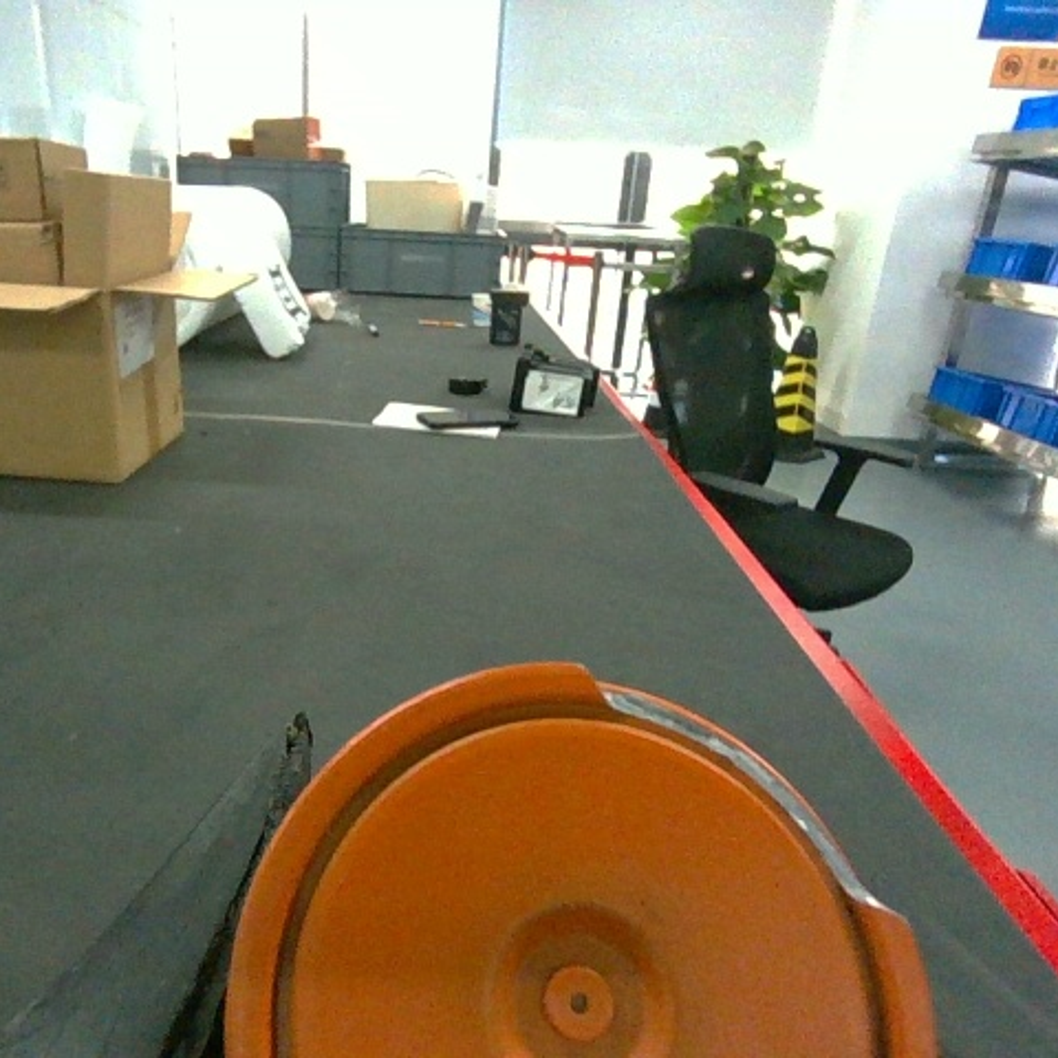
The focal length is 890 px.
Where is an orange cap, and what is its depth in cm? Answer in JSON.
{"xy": [560, 884], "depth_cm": 6.5}
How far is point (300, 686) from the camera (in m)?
0.740
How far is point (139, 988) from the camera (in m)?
0.062
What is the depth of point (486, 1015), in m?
0.064
